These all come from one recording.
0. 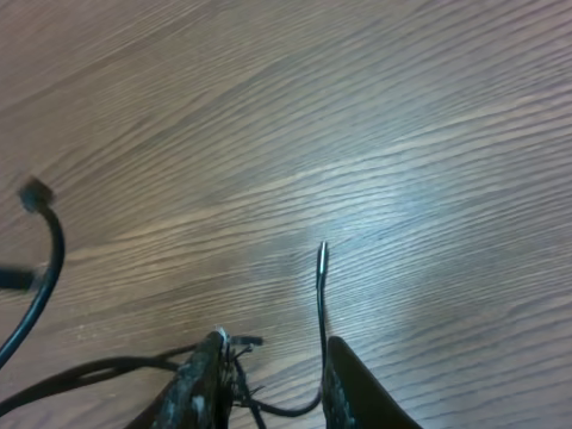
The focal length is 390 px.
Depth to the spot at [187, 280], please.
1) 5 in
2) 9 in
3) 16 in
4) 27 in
3
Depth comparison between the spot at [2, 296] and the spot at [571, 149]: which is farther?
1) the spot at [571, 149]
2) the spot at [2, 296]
2
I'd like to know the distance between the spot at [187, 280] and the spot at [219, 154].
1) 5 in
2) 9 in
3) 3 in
1
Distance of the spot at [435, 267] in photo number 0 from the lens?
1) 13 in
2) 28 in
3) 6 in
1
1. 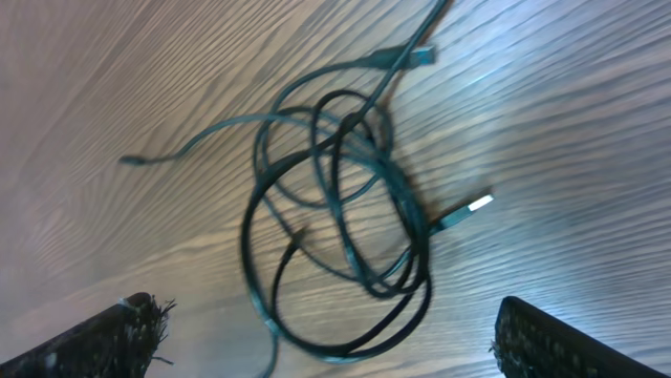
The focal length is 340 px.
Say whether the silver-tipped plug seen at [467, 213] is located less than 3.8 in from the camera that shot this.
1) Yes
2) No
2
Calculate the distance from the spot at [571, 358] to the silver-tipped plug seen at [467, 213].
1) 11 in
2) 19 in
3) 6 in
3
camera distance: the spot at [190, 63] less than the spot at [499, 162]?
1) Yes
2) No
2
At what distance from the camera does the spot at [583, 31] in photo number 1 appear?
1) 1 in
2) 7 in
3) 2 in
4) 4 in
2
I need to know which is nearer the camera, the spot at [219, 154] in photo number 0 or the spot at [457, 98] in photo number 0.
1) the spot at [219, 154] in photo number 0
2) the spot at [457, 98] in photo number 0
2
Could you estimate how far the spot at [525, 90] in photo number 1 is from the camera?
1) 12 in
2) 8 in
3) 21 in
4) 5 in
2
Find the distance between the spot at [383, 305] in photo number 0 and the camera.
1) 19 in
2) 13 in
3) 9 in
2
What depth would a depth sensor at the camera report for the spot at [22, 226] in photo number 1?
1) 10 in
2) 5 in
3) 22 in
3
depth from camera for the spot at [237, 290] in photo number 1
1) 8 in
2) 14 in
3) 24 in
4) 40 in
2
